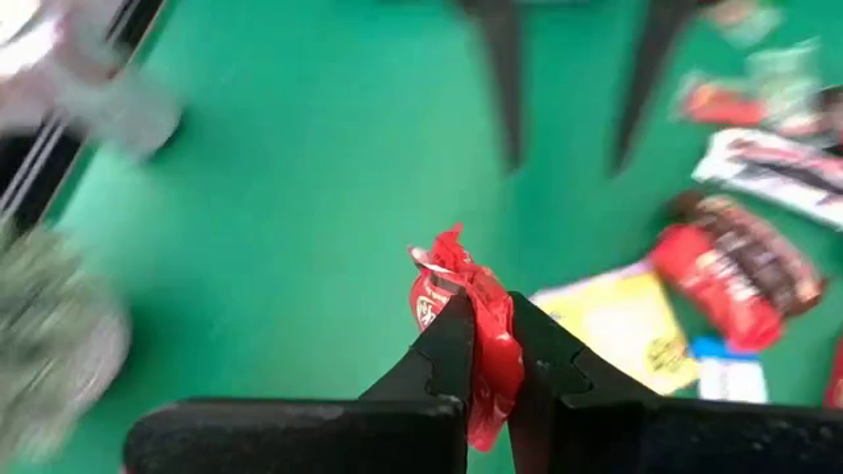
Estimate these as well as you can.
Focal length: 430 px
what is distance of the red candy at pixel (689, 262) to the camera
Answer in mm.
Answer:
That's 245 millimeters.
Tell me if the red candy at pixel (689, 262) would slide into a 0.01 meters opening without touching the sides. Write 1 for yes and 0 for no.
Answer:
0
